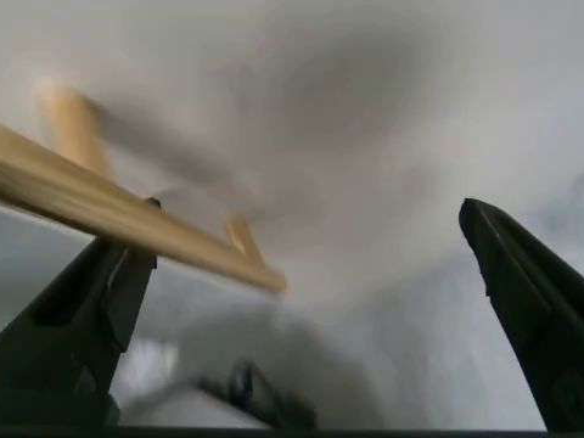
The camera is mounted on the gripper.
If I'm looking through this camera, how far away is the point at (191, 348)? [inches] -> 31.0 inches
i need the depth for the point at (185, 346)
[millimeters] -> 792 millimeters
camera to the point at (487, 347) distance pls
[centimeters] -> 63.9 centimeters
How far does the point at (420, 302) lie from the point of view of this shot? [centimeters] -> 69.0 centimeters
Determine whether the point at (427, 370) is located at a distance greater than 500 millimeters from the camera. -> yep
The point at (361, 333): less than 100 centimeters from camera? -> yep
